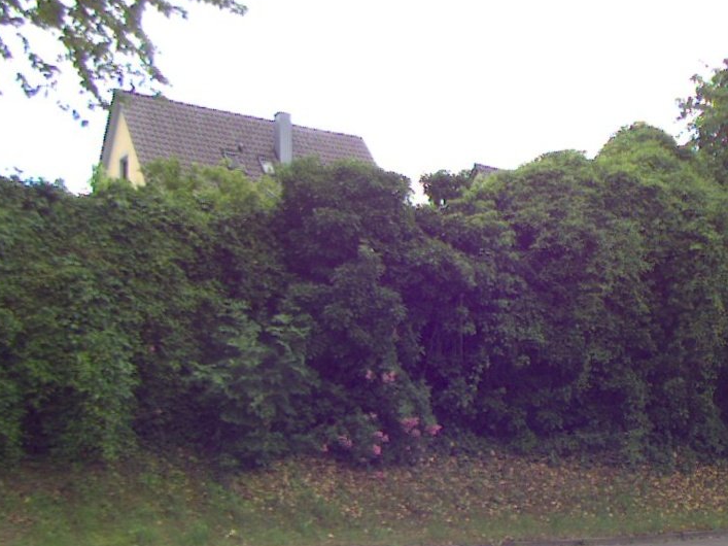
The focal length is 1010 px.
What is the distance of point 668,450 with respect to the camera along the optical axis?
1684 centimetres

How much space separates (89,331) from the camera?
41.4 ft

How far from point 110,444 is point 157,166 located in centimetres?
394

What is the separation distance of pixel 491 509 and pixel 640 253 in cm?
526

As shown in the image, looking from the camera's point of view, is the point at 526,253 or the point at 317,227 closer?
the point at 317,227

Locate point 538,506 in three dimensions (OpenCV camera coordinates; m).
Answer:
(2.54, 3.26, 14.45)

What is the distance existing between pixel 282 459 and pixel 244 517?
161 cm

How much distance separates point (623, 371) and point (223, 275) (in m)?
6.61

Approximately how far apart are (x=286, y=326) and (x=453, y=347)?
10.4 feet

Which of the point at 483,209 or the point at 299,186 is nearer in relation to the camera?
the point at 299,186

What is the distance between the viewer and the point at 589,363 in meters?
15.8

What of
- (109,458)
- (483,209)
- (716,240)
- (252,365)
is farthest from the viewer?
(716,240)

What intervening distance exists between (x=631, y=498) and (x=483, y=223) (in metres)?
4.68

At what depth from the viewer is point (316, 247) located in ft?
47.9

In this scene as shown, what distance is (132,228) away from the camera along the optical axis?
45.0 feet

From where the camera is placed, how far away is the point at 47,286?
1287cm

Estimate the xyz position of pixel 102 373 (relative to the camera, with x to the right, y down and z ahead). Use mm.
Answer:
(-3139, 1190, 12558)

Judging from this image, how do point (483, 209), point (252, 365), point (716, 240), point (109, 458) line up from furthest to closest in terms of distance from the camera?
1. point (716, 240)
2. point (483, 209)
3. point (252, 365)
4. point (109, 458)

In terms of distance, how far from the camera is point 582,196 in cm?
1625

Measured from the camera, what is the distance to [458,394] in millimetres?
15276

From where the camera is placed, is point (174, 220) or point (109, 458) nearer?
point (109, 458)

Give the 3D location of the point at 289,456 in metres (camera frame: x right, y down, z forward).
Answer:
(-1.03, 2.45, 14.04)

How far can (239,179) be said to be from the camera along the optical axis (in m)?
14.9
